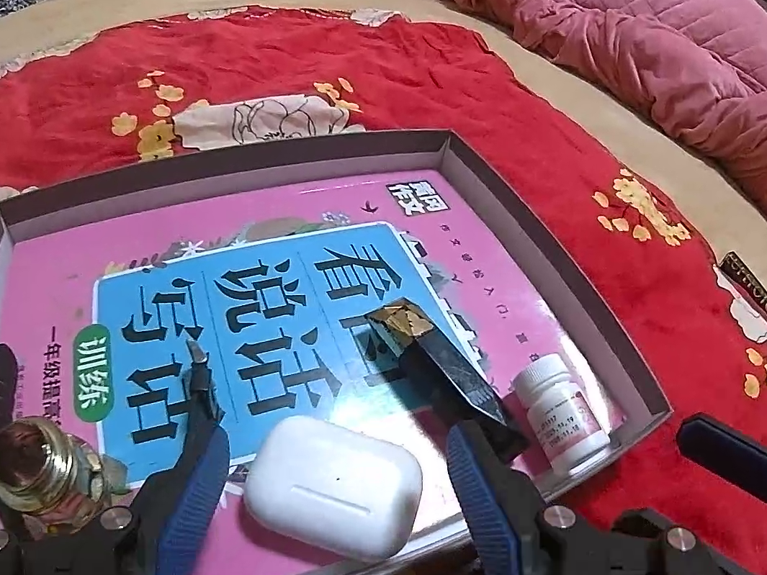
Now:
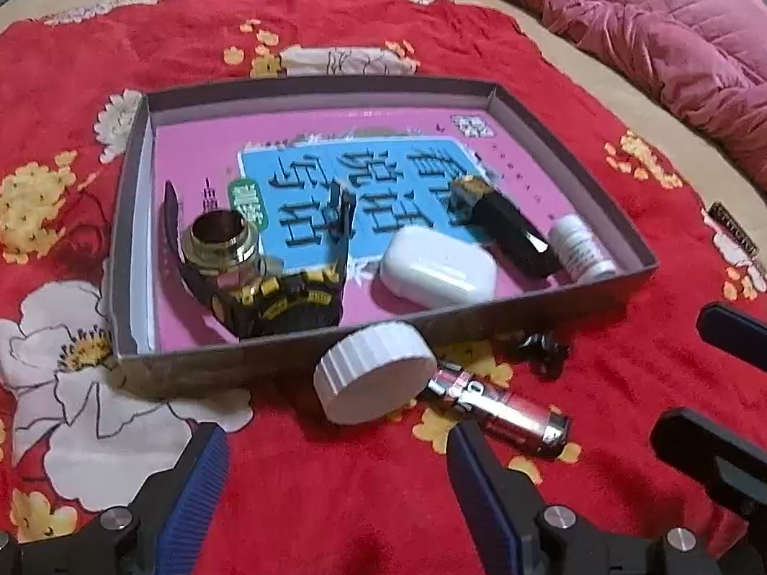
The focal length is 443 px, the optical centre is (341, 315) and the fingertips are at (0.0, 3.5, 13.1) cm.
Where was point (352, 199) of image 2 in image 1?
[208, 377]
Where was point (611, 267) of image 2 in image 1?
[602, 436]
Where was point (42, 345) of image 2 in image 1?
out of view
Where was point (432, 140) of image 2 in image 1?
[357, 230]
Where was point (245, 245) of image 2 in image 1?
[52, 483]
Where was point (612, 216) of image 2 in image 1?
[605, 328]
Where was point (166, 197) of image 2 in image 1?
out of view
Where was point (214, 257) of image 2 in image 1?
[15, 498]
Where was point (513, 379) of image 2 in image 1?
out of view
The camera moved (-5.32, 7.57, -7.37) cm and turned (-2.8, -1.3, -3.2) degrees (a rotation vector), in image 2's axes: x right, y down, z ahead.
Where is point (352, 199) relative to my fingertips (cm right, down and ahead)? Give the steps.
Same point in image 1: (208, 377)
Lens distortion: small
With the camera's turn undone = (208, 377) rotated by (2.8, 1.3, 3.2) degrees = (217, 348)
Shift in y = 348 − 199 = 149 px
Pixels from centre = 348 − 315 = 33 px
Depth = (focal length × move down − pixels from centre × move ahead) ÷ shift = (443 × 7.57 − 33 × (-7.37)) ÷ 149 = (3353.51 − (-243.21)) ÷ 149 = 3596.72 ÷ 149 = 24.1 cm
Right of the camera ≈ 0.6 cm
Down from the camera ≈ -6.5 cm
From the fingertips = (right, down, depth) − fingertips = (0.6, -6.5, 24.1) − (0.0, 3.5, 13.1) = (0.6, -10.0, 11.0) cm
Would closing now pinch that exact spot? no
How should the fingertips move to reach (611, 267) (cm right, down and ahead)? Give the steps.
Same point in image 1: (602, 436)
Lens distortion: too large to triangulate
Estimated depth ≈ 22.1 cm
Right of the camera ≈ 15.7 cm
Down from the camera ≈ -2.8 cm
From the fingertips = (right, down, depth) − fingertips = (15.7, -2.8, 22.1) − (0.0, 3.5, 13.1) = (15.7, -6.3, 9.0) cm
Would closing now pinch that exact spot? no
